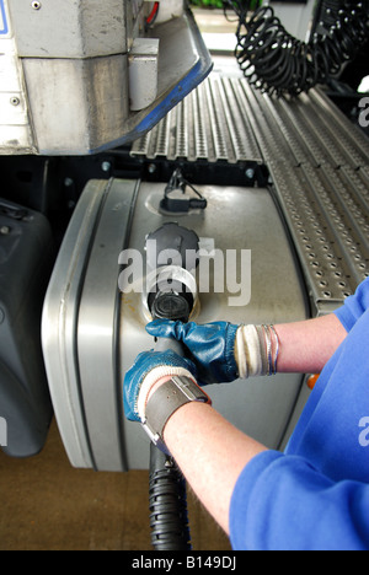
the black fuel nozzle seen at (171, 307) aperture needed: 53 millimetres
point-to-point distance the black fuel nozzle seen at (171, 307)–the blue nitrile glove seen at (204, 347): 79 millimetres
